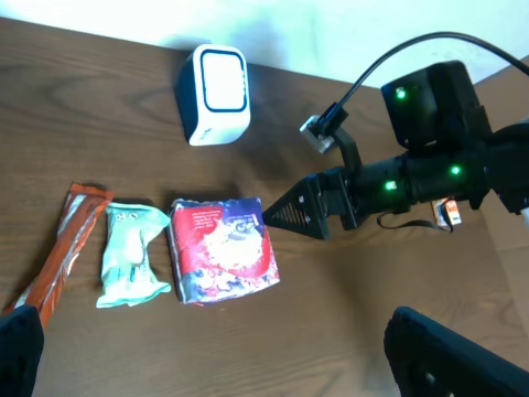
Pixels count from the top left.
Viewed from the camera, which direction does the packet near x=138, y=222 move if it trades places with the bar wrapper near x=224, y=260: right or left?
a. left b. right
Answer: b.
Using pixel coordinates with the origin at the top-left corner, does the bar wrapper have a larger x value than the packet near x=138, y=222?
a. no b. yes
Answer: b.
